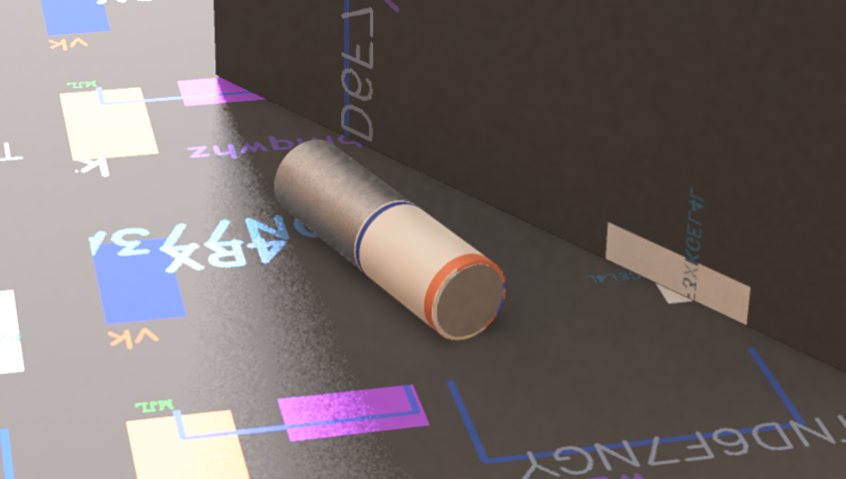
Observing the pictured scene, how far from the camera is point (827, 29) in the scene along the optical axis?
422mm

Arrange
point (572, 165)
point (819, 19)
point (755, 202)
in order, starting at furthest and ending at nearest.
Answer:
1. point (572, 165)
2. point (755, 202)
3. point (819, 19)

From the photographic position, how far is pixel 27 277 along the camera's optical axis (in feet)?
1.564

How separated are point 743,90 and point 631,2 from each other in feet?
0.104

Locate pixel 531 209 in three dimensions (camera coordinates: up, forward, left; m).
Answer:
(0.007, 0.499, -0.024)

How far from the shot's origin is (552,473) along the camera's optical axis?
41.6 cm

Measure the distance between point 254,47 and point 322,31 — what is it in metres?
0.028

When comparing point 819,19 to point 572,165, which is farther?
point 572,165

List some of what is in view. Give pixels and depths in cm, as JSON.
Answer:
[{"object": "battery", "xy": [390, 239], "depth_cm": 46.2}]

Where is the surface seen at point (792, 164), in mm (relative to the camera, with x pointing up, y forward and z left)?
(15, 439, -73)

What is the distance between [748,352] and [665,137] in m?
0.048

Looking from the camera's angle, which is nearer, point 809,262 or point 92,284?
point 809,262

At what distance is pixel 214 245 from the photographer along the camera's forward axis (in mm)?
490

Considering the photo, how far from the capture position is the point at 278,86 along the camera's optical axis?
55.0 cm

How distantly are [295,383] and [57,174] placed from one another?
10.8 centimetres

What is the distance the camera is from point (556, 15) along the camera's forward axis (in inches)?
18.61

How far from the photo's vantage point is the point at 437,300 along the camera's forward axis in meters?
0.448

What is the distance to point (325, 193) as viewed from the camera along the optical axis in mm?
481
